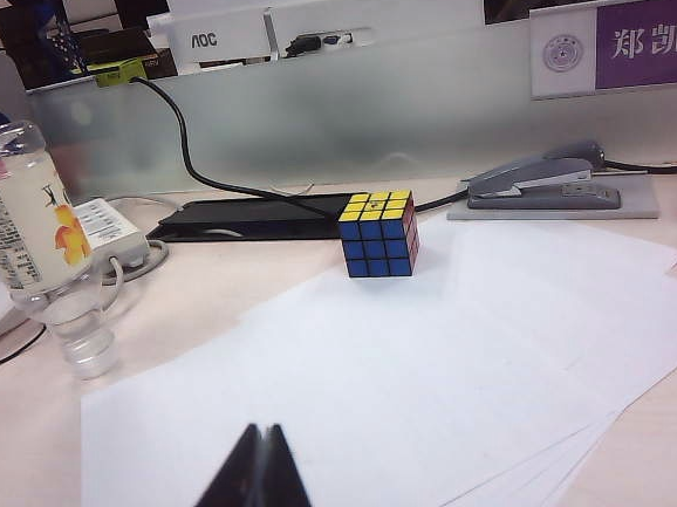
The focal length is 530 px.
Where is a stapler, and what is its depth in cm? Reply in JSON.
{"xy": [554, 179], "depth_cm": 50.2}
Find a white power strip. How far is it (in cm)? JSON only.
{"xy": [114, 237], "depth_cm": 56.5}
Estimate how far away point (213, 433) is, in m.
0.348
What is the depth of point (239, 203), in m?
0.676
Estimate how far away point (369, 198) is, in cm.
48.9
